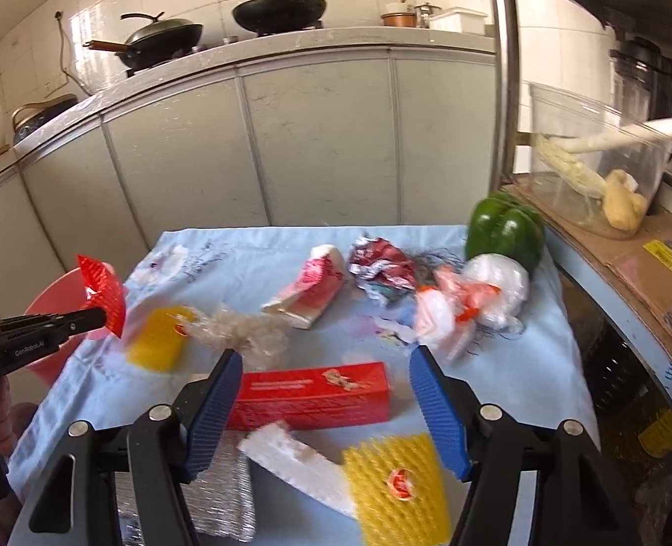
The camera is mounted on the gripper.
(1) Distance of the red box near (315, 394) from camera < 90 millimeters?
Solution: nope
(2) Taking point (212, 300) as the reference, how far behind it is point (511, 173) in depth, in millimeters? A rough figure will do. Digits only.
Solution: 74
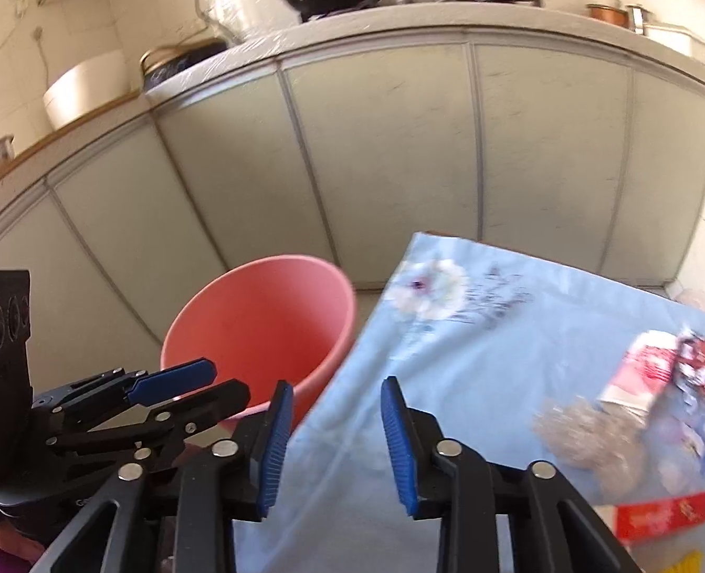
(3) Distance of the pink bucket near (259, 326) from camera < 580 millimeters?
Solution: yep
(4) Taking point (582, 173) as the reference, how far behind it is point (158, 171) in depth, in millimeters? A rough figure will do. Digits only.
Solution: 108
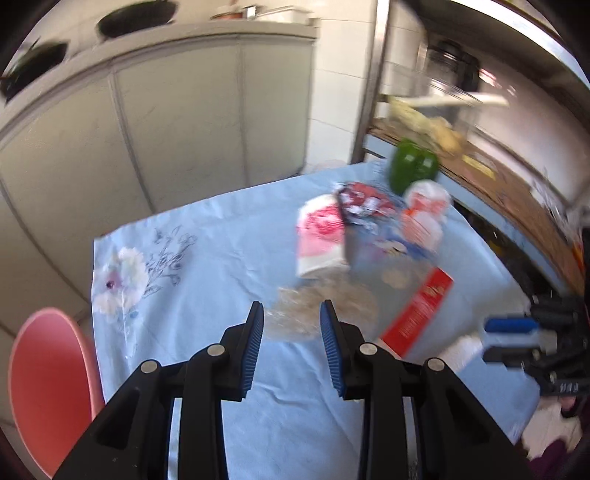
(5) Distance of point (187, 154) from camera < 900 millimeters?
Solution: yep
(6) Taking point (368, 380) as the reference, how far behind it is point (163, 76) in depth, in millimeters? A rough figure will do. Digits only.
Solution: 330
